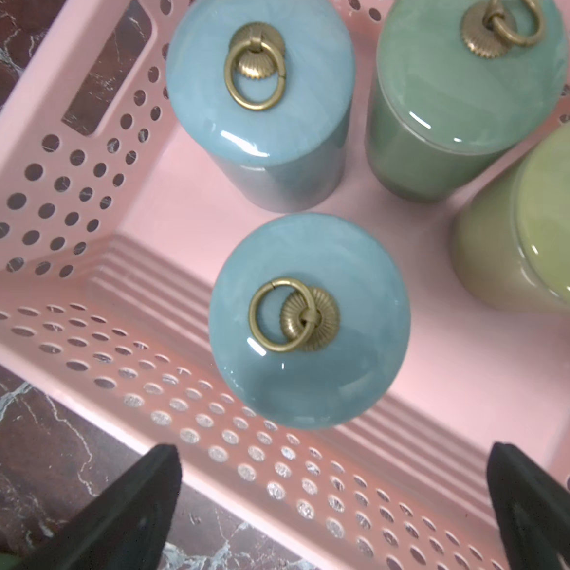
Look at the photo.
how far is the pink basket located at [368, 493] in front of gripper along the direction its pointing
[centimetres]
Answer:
5 cm
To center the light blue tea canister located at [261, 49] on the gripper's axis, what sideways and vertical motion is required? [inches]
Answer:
1 in left / 4 in up
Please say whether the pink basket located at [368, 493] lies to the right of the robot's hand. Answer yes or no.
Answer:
Yes
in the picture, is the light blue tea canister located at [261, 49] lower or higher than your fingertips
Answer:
Higher
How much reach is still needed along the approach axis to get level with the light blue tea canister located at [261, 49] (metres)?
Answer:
0.08 m
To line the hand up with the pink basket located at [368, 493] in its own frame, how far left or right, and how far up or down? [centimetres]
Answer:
2 cm right / 9 cm down
